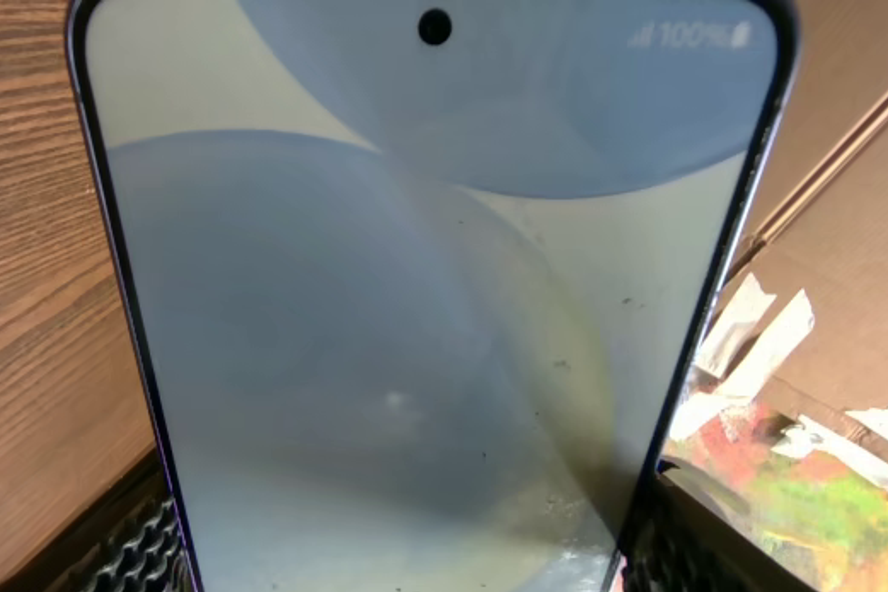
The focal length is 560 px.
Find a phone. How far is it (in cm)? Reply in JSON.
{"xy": [425, 185], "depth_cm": 6.8}
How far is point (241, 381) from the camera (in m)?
0.082
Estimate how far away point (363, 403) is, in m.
0.084
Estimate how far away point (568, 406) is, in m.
0.083
